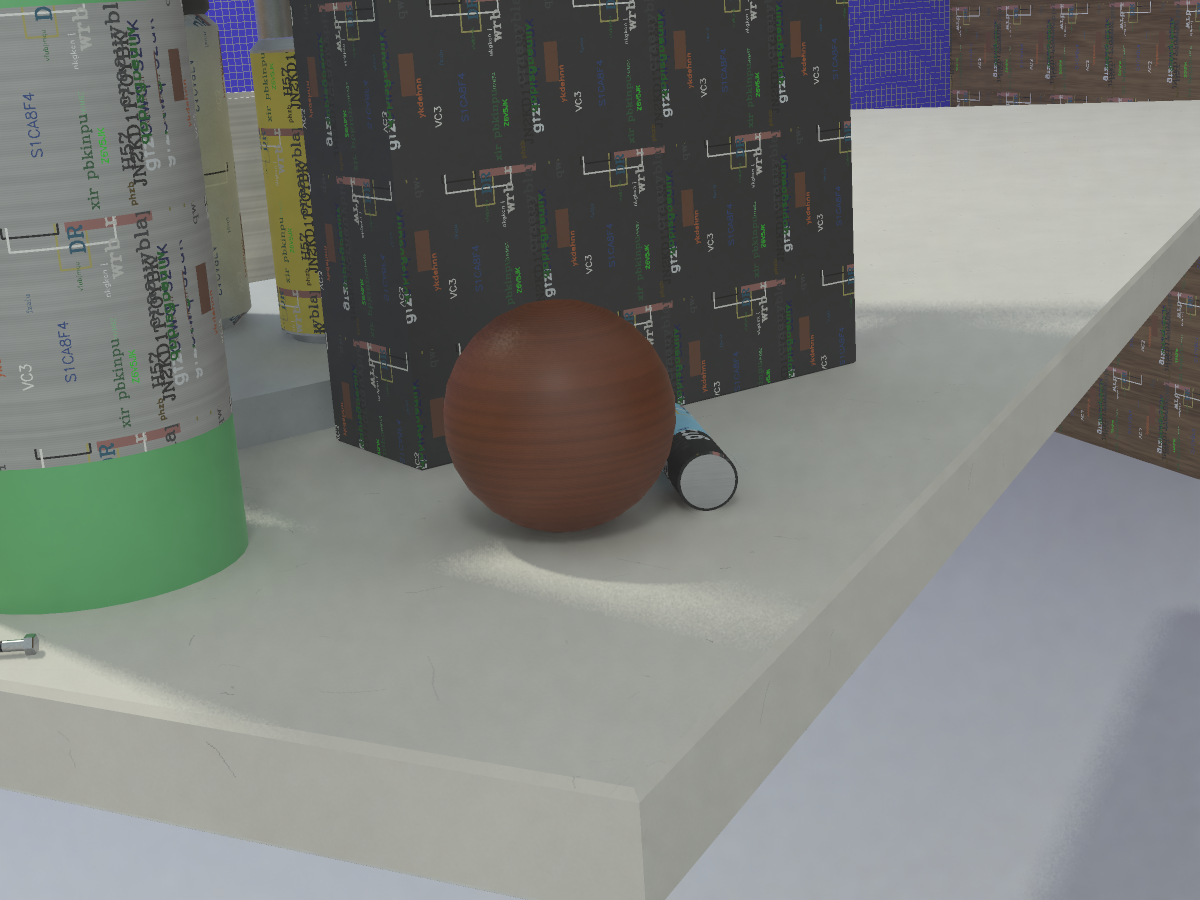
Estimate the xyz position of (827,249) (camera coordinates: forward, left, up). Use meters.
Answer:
(0.649, -0.089, 0.078)

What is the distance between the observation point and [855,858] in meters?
1.978

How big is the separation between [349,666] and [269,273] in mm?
598

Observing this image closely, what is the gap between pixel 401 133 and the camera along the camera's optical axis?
527mm

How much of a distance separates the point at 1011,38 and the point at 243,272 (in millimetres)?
3203

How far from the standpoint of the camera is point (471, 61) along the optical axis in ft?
1.765

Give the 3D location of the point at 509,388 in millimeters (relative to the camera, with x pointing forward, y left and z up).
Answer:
(448, 24, 17)

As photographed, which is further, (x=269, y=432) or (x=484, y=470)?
(x=269, y=432)

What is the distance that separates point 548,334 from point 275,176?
0.258 m

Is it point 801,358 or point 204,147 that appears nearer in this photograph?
point 801,358

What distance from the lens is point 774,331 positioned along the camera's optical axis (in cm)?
63.9

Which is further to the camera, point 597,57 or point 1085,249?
point 1085,249

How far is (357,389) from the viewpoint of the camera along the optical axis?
0.579m

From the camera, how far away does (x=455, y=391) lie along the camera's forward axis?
462 mm

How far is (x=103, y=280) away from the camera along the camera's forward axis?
1.399ft

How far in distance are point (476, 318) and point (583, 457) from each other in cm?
12.4

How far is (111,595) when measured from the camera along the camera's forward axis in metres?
0.444
